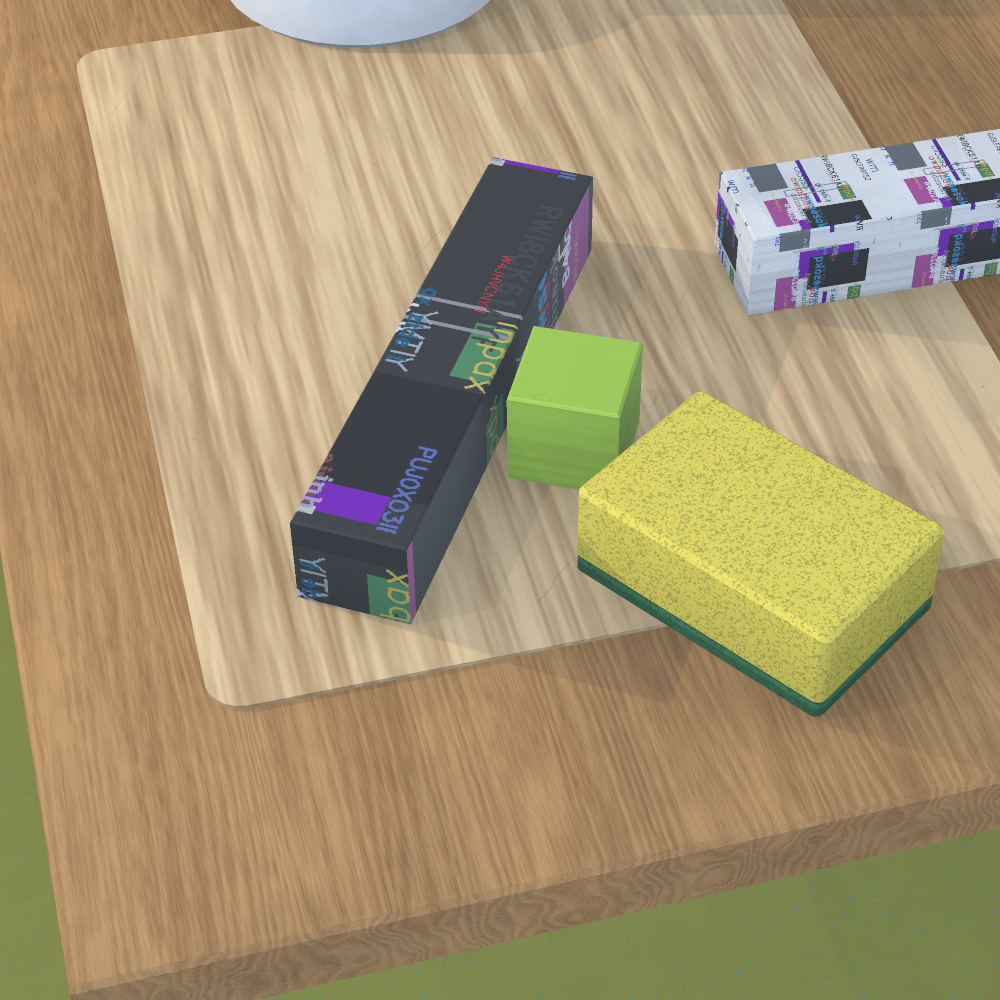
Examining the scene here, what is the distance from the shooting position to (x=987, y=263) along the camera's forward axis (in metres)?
0.890

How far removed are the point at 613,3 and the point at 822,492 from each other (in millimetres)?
355

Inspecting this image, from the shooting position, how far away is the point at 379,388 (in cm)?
79.8

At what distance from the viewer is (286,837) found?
71.2 centimetres

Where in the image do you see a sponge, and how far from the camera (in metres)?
(758,551), 0.740 metres

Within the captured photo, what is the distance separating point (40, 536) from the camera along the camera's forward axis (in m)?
0.804

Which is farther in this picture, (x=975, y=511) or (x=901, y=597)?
(x=975, y=511)

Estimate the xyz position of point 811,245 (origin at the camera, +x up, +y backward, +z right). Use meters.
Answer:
(0.095, -0.862, 0.116)

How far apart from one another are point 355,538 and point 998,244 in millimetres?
295

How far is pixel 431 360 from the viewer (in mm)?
808

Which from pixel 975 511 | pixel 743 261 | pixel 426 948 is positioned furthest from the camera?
pixel 743 261

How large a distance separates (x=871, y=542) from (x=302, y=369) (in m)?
0.236

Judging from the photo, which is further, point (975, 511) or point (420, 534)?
point (975, 511)

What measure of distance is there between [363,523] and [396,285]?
0.169m

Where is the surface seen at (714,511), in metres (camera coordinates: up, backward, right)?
(-0.004, -0.753, 0.070)

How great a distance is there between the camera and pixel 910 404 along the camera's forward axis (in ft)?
2.772

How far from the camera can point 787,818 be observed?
0.716m

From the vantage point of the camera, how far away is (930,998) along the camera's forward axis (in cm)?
147.3
